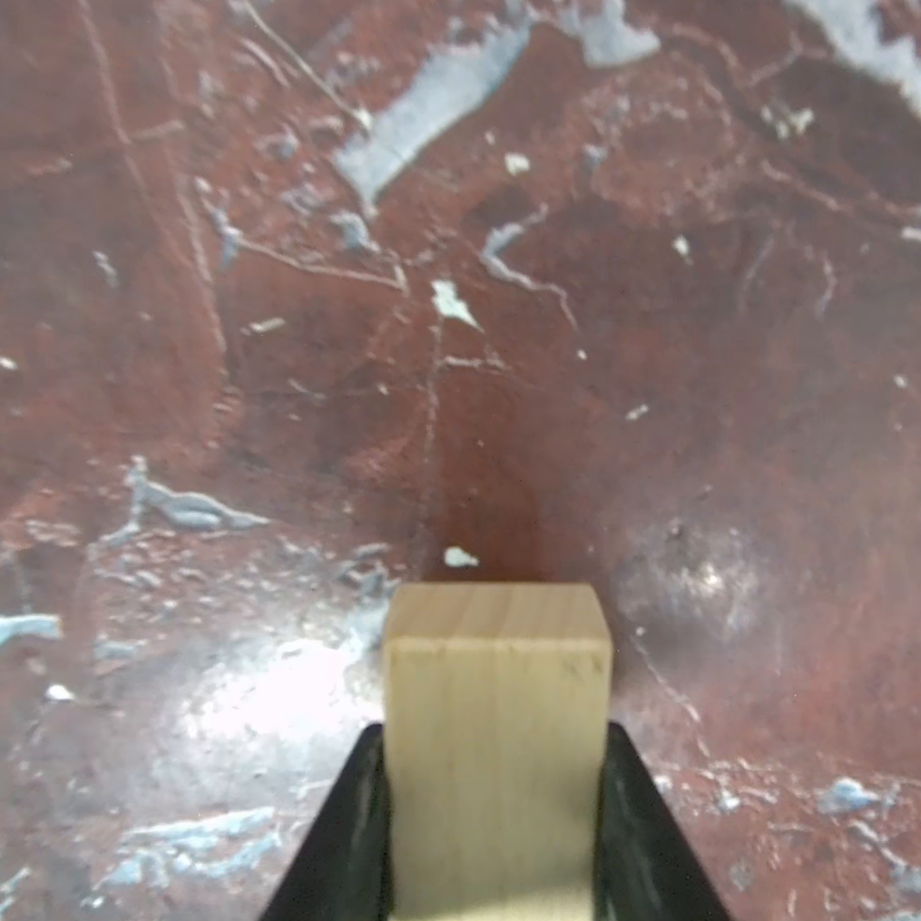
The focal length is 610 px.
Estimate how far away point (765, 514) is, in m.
0.105
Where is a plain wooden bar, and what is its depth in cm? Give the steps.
Location: (494, 653)
Edges: (387, 771), (599, 771)
Span in the image = 599 - 387 = 212 px
Real span ≈ 2.9 cm
Distance from the camera = focal length * real span / span in the image = 610 * 2.9 / 212 = 8.3 cm
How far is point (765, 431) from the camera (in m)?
0.102
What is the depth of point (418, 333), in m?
0.098
